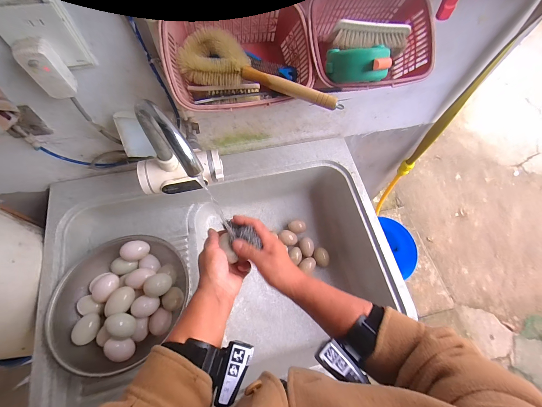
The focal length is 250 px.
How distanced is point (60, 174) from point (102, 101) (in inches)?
10.51

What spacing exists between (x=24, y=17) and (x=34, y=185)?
42.9 cm

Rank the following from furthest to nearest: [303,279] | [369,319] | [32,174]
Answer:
[32,174], [303,279], [369,319]

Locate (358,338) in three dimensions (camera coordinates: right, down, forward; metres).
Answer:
(0.116, 0.178, 0.328)

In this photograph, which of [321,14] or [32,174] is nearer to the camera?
[321,14]

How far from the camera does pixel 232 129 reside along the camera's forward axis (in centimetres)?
61.8

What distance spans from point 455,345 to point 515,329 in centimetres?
168.1

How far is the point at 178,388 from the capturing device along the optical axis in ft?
0.892

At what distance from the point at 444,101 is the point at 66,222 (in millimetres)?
1053

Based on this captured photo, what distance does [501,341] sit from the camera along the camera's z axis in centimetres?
133.5

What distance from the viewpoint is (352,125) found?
2.383 feet

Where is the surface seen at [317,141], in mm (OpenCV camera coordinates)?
(135, -177, 712)

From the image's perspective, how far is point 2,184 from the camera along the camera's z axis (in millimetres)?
580

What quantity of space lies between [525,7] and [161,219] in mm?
950

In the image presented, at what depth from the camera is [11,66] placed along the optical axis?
14.49 inches

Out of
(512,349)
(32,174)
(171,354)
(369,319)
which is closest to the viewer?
(171,354)

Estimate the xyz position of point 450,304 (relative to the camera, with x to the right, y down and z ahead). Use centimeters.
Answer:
(96.8, 54.4, 133.9)

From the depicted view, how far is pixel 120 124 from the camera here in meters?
0.500

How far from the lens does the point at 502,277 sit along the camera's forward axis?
155.9 centimetres

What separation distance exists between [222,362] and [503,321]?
5.943 ft

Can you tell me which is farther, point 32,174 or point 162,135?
point 32,174

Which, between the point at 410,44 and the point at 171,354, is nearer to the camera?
the point at 171,354

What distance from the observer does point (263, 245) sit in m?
0.396
